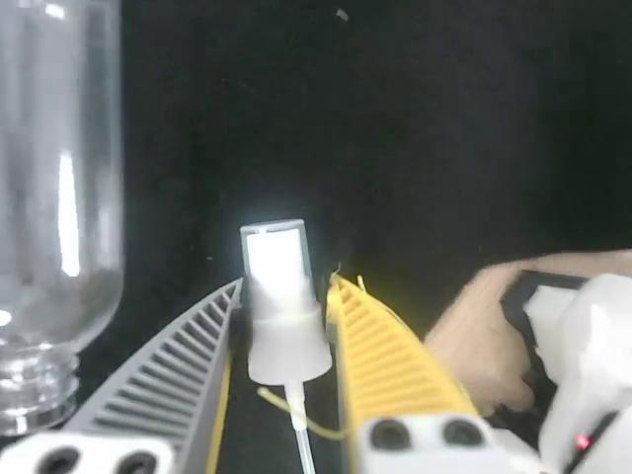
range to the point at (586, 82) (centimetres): 15.1
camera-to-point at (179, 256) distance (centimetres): 14.0
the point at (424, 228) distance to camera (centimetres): 14.8
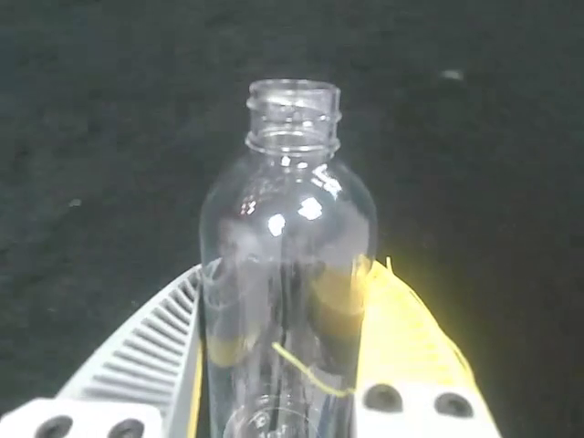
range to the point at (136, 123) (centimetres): 17.5
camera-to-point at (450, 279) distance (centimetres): 20.1
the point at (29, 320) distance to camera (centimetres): 15.9
